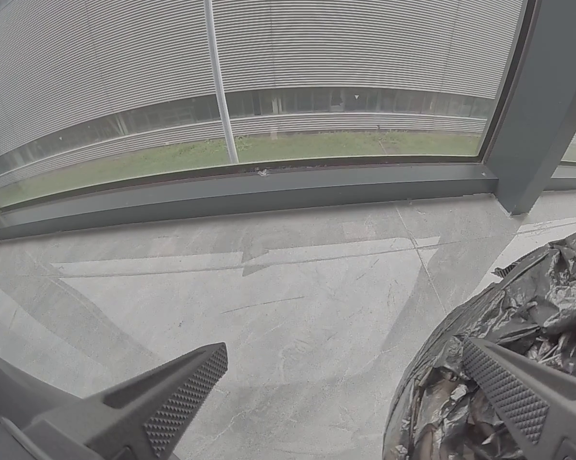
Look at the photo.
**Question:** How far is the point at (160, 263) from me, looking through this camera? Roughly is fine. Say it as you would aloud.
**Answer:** forty-one centimetres

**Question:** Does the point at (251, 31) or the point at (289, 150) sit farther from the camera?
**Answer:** the point at (289, 150)

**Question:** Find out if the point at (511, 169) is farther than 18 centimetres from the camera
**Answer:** yes

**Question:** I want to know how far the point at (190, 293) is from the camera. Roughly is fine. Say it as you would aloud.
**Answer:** thirty-seven centimetres

